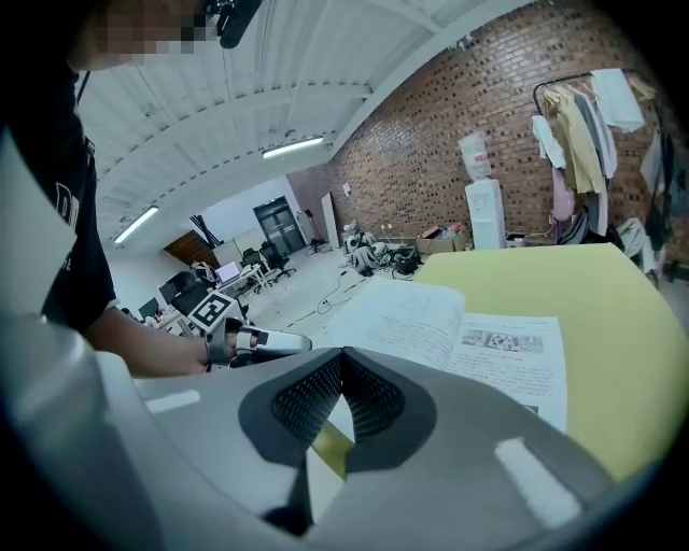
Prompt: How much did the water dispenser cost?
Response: Can't tell from the photo.

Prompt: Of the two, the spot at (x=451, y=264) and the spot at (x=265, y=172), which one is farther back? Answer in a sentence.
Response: The spot at (x=265, y=172) is further away.

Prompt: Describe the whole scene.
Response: A gripper with dark, textured jaws is held over a yellow table with an open book on it, and a person in dark clothes is on the left. Behind them is a large room with a brick wall, a white ceiling and hanging clothes. Desks, chairs and assorted items are spread around the far part of the room.

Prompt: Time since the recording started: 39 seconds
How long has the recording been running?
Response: The recording has been running for 39 seconds.

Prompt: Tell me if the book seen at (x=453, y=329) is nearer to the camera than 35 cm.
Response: Yes.

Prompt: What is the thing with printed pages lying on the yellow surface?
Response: An open book.

